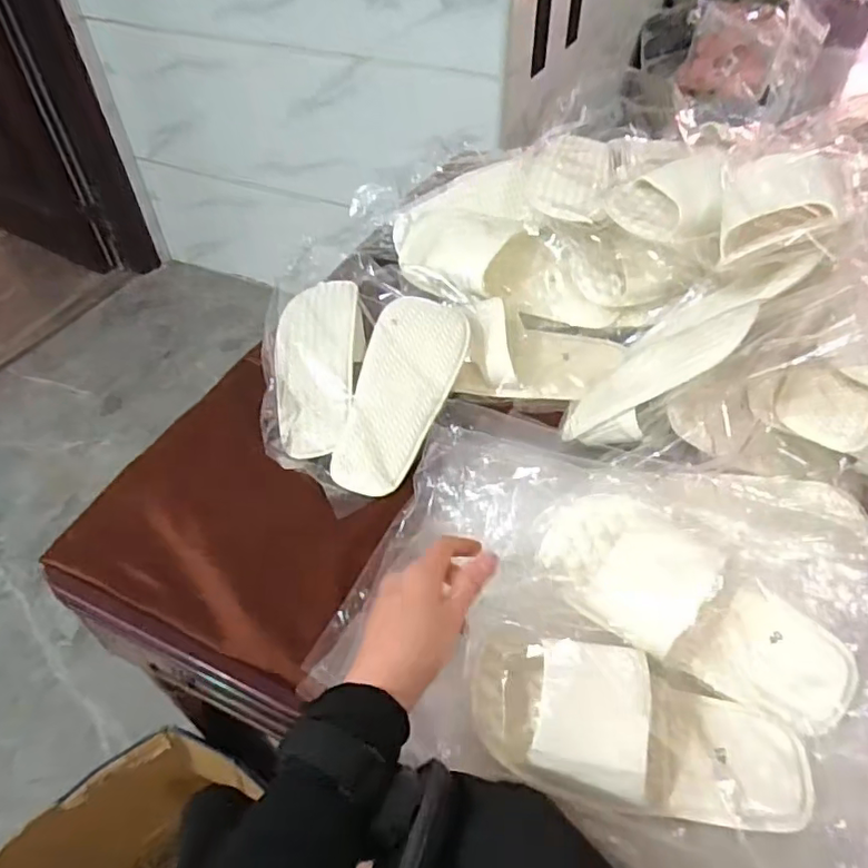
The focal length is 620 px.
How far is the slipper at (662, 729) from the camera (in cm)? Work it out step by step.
Edges: (471, 691), (812, 776)
True span across the view ~ 23.1 cm
Apparent span = sqrt((812 - 471)**2 + (776 - 691)**2) = 351 px
Distance = focal length * true span / apparent span = 620 * 23.1 / 351 = 40.8 cm
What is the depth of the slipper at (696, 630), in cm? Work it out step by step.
Edges: (548, 519), (851, 702)
True span across the view ~ 25.9 cm
Apparent span = sqrt((851 - 548)**2 + (702 - 519)**2) = 354 px
Distance = focal length * true span / apparent span = 620 * 25.9 / 354 = 45.4 cm
